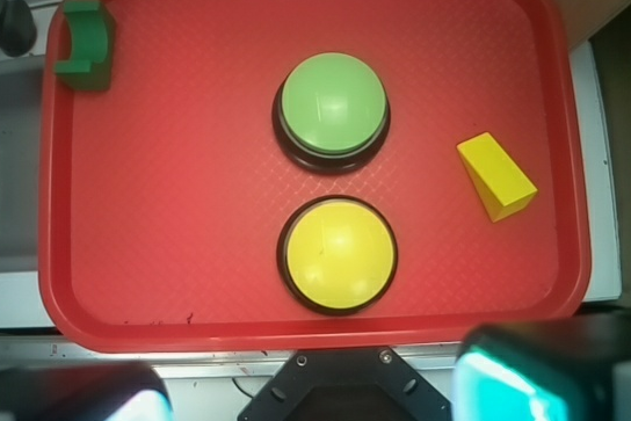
the wedge major axis length = 7 cm
the wedge measured width = 3 cm
depth reading for the wedge = 28 cm
